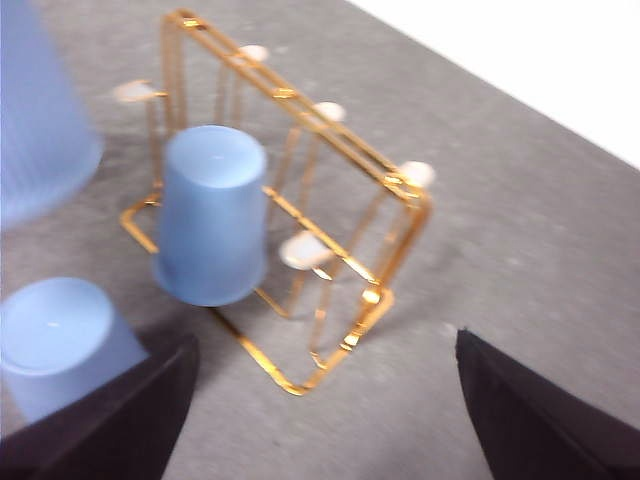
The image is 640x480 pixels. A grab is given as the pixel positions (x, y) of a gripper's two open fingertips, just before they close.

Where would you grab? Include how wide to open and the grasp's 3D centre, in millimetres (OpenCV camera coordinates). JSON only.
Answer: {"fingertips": [[151, 200], [272, 193]], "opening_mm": 75, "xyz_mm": [-73, -27, 290]}

